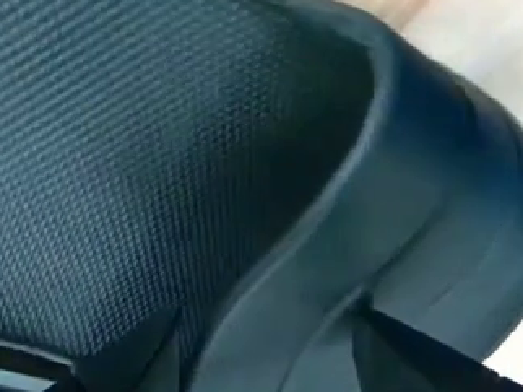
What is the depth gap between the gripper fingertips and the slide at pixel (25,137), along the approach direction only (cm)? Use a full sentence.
Along the tool axis, the slide at pixel (25,137) sits beyond the tool tip by 2.0 centimeters.

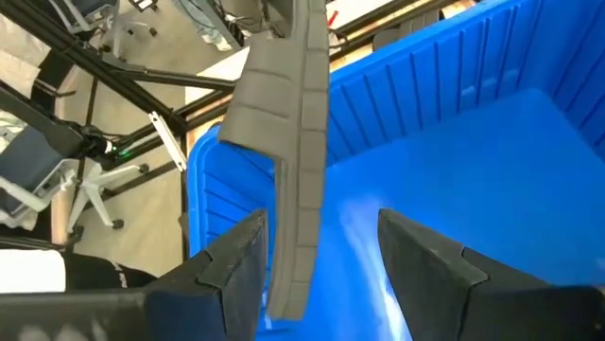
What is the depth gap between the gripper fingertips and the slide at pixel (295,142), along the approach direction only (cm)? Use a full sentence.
Along the tool axis, the slide at pixel (295,142) sits beyond the tool tip by 9.1 centimeters.

